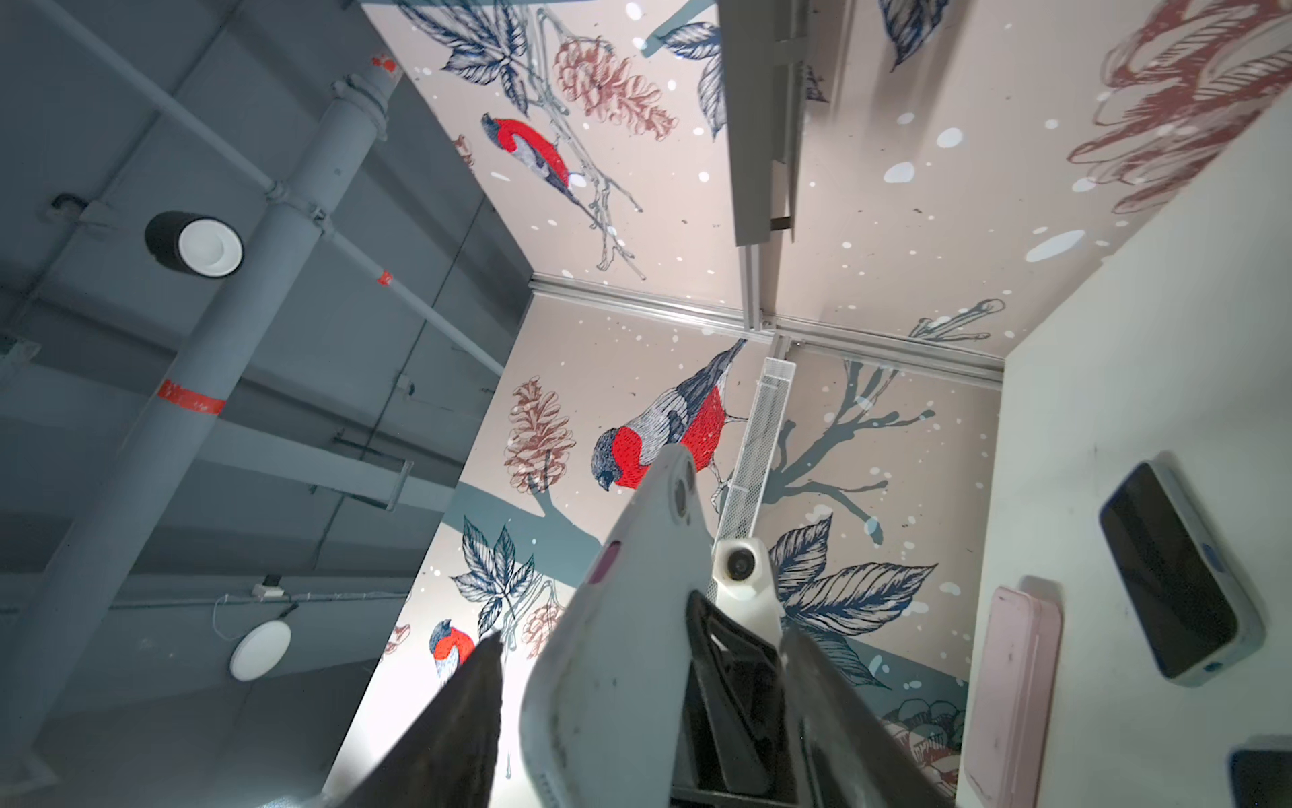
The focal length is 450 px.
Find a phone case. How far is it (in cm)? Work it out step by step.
Pixel: (1025, 621)
Opposite edges: (975, 694), (1049, 705)
Span in the image = sqrt((1049 - 975)**2 + (705 - 694)**2) = 75 px
True span ~ 7.3 cm
Distance = focal length * true span / span in the image = 450 * 7.3 / 75 = 43.8 cm
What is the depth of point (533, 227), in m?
0.919
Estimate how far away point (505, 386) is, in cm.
103.7
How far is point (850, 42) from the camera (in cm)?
43.9
